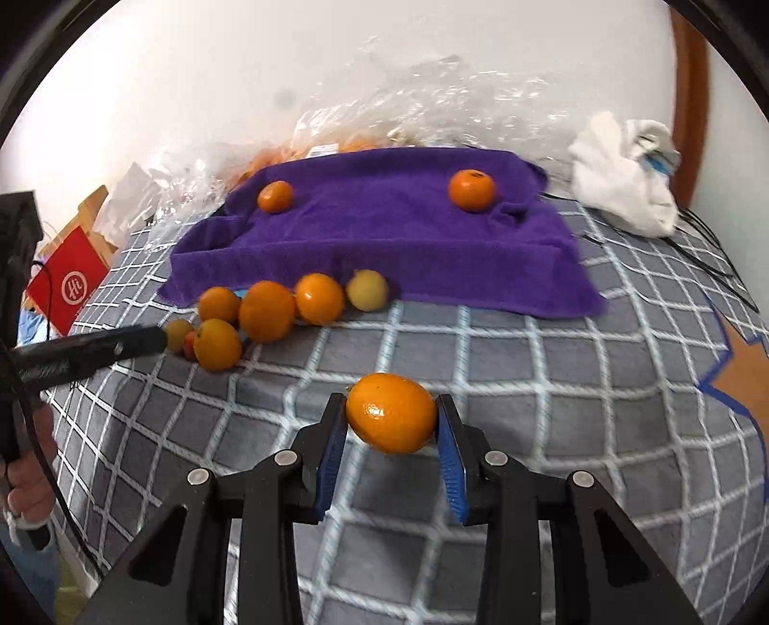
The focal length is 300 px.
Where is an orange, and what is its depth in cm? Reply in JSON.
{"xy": [390, 411], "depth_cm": 10.2}
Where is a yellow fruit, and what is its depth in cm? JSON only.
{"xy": [217, 345], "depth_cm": 15.8}
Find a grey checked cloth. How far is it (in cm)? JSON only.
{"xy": [601, 395], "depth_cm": 12.6}
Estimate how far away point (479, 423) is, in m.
0.131
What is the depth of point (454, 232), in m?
0.230
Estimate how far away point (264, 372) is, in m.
0.168
